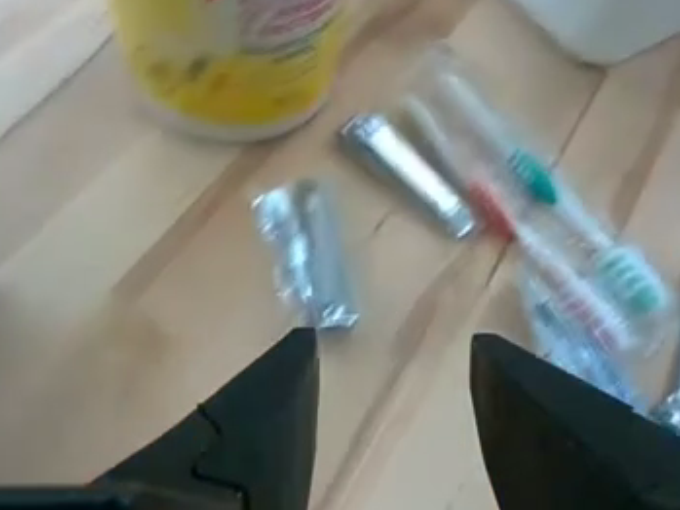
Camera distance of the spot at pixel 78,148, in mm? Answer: approximately 295 mm
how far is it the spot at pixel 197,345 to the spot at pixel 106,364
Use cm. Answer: approximately 3.6 cm
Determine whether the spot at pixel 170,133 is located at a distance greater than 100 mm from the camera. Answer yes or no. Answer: yes
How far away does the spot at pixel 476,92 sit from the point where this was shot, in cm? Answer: approximately 34.2 cm
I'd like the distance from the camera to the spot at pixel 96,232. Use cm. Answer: approximately 27.7 cm
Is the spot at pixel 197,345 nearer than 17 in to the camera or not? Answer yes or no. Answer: yes
